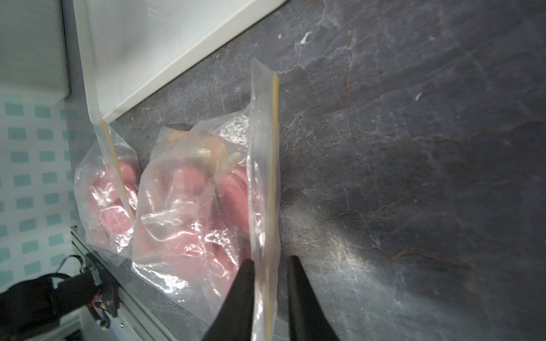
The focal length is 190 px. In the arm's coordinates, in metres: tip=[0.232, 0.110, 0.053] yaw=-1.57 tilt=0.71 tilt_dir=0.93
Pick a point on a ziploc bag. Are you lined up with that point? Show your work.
Ziploc bag: at (219, 225)
Going straight down, the gripper lands at: (307, 239)
Offset right in the picture ≈ -0.047 m
Offset up in the picture ≈ 0.010 m
Picture right, in the arm's axes = (cos(yaw), sin(yaw)) = (cos(-1.57), sin(-1.57)) = (0.001, -1.000)
Picture up, in the arm's axes = (-sin(yaw), cos(yaw)) = (1.000, 0.001)
Move = offset right · picture right + offset up · picture up = -0.047 · (0.001, -1.000) + 0.010 · (1.000, 0.001) = (0.010, 0.047) m
Target = tip + move = (0.232, 0.110) + (0.010, 0.047) = (0.242, 0.157) m
Length of the move = √(0.010² + 0.047²) = 0.048 m
Lined up (within 0.02 m)? 0.048 ≥ 0.02, so no
